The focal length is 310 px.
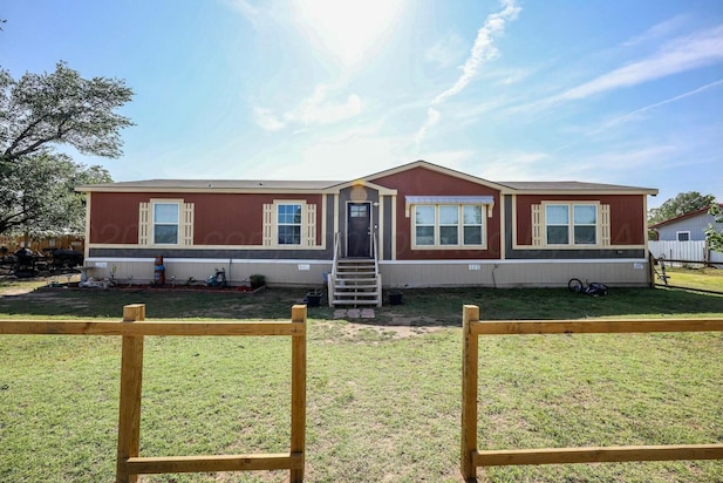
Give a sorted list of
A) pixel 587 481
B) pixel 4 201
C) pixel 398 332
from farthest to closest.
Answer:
pixel 4 201, pixel 398 332, pixel 587 481

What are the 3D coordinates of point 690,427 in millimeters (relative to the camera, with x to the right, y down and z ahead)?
(3127, 1764, 2919)

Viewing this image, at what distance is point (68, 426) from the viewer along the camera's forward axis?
295cm

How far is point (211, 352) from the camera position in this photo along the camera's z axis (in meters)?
5.04

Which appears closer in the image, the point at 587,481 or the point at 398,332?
the point at 587,481

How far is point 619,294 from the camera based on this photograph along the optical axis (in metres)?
10.2

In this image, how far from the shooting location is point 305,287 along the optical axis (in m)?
11.5

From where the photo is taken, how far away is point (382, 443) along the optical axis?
271cm

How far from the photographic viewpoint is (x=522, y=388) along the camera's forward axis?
3774 mm

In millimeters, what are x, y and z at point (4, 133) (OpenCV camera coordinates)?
(-20048, -6074, 17935)

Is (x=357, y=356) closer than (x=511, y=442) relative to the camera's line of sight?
No

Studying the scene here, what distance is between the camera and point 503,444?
105 inches

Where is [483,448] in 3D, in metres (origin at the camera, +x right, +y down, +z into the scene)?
(1.04, 1.76, 2.64)

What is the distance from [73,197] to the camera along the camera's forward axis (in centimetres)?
1885

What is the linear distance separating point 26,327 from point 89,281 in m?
11.8

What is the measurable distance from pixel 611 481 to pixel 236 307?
8105 mm

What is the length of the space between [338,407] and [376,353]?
1.85m

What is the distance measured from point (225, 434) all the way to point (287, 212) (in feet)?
31.4

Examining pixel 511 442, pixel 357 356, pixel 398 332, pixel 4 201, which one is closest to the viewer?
pixel 511 442

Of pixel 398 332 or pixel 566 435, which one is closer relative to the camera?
pixel 566 435

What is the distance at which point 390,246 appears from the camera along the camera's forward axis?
11563 millimetres

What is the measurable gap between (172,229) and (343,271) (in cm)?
678

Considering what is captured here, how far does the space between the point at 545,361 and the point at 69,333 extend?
5502 mm
